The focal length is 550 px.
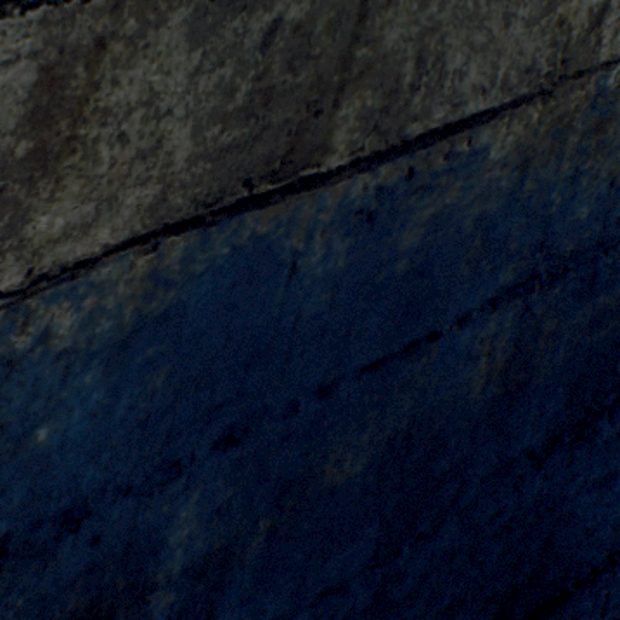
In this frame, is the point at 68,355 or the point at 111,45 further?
the point at 68,355

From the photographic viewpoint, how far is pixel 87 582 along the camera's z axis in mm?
665

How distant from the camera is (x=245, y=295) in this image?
2.24 feet

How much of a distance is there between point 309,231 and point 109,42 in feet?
1.07

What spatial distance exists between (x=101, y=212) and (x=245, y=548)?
1.53 feet

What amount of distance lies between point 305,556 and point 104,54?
2.25ft

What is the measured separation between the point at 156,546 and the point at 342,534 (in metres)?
0.26

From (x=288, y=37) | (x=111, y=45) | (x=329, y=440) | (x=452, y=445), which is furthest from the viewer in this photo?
(x=452, y=445)

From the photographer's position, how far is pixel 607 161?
36.2 inches

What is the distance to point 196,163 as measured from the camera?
62 cm

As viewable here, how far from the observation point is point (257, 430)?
73cm

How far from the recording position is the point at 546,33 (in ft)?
2.69

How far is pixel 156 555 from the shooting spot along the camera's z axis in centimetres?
70

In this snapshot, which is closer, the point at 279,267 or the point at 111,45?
the point at 111,45

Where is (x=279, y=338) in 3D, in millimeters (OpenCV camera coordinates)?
(-43, 33, 717)

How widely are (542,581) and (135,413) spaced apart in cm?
75

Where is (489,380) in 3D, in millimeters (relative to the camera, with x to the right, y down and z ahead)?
(261, 98, 890)

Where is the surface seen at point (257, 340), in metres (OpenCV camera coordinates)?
(-0.07, 0.03, 0.70)

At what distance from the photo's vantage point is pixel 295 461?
2.50 ft

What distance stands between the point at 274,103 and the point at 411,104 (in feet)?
0.66

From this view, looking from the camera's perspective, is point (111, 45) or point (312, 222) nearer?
point (111, 45)

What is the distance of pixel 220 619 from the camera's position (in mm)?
757

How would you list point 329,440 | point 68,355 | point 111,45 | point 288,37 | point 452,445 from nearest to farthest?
point 111,45 → point 68,355 → point 288,37 → point 329,440 → point 452,445
